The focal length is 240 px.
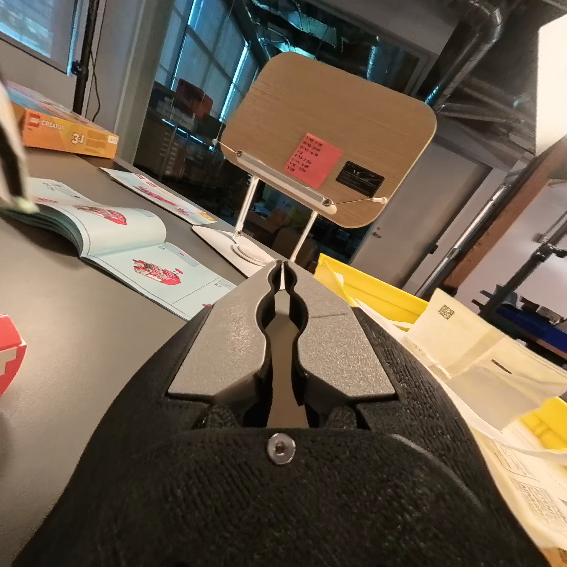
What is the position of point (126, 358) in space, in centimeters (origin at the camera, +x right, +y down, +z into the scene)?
(-11.3, 5.4, 17.1)

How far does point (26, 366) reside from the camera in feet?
0.449

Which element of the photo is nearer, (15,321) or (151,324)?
(15,321)

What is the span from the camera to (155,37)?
2.735 metres

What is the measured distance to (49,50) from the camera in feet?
7.707

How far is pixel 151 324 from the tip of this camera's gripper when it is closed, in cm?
13.8

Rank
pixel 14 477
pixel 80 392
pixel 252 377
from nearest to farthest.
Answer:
1. pixel 252 377
2. pixel 14 477
3. pixel 80 392

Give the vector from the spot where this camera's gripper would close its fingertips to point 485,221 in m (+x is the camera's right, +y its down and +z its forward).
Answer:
(1.988, -0.603, 2.193)

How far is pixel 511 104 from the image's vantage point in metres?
2.495

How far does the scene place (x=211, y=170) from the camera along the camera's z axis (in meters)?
4.230

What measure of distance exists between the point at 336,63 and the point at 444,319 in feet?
15.779

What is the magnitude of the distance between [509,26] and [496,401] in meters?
3.596

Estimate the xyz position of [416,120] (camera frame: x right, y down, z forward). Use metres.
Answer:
(0.214, -0.263, 0.384)

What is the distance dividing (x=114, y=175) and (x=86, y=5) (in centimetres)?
358.6

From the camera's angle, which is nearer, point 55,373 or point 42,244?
point 55,373

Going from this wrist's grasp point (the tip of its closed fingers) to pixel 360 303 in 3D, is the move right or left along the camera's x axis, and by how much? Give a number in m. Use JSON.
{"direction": "right", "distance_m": 0.091}

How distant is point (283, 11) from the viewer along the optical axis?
9.802 ft

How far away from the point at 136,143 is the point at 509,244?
570.1 cm

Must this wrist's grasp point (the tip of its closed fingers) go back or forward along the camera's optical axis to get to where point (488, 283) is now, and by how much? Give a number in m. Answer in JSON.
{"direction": "forward", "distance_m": 3.675}

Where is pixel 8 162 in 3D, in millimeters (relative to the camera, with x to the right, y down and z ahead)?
(-150, -66, 130)

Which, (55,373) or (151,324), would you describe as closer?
(55,373)

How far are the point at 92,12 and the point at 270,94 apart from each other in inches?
30.40

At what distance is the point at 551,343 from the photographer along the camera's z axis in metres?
1.497

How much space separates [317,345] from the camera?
0.260 ft

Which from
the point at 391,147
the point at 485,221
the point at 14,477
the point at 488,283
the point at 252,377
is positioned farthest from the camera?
the point at 488,283

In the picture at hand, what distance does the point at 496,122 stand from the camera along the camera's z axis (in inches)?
117.77
